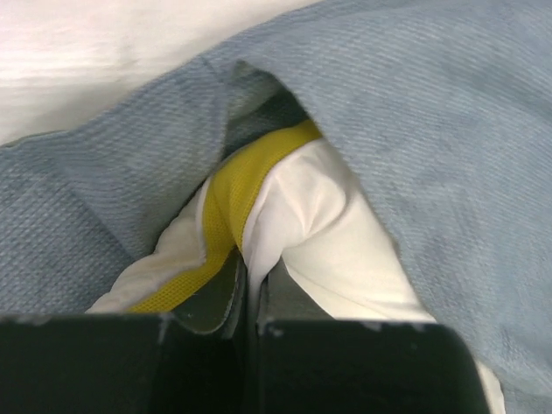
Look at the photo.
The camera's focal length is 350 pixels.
From the viewpoint of this photo, the point at (x=136, y=114) is 129 mm away.
The distance between the lens and the point at (x=85, y=214) is 136 mm.
The actual distance between the point at (x=136, y=114) and the point at (x=258, y=254) is close to 70 mm.
Of the point at (x=209, y=121) and the point at (x=267, y=121), the camera is closer to the point at (x=209, y=121).
